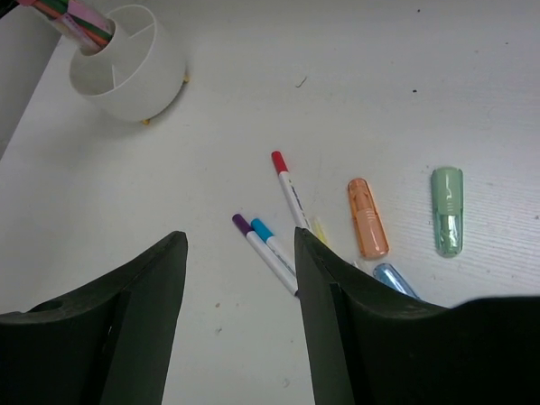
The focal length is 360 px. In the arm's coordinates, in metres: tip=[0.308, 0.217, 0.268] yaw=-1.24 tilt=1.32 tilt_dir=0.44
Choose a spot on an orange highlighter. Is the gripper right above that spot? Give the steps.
Orange highlighter: pixel (372, 240)
Where the gripper would land: (342, 302)
Error right in the picture ≈ 0.038 m
Error up in the picture ≈ 0.056 m
Picture right, in the arm's axes = (cos(yaw), sin(yaw)) = (cos(-1.24), sin(-1.24)) = (0.325, -0.946)
Picture up, in the arm's axes = (-sin(yaw), cos(yaw)) = (0.946, 0.325)
Move = error right * picture right + error up * picture up = 0.038 * (0.325, -0.946) + 0.056 * (0.946, 0.325) = (0.065, -0.018) m
New position = tip + move = (0.308, 0.217) + (0.065, -0.018) = (0.373, 0.199) m
Distance to move = sqrt(0.065^2 + (-0.018)^2) = 0.067 m
Lined up (within 0.02 m)? 0.067 >= 0.02, so no
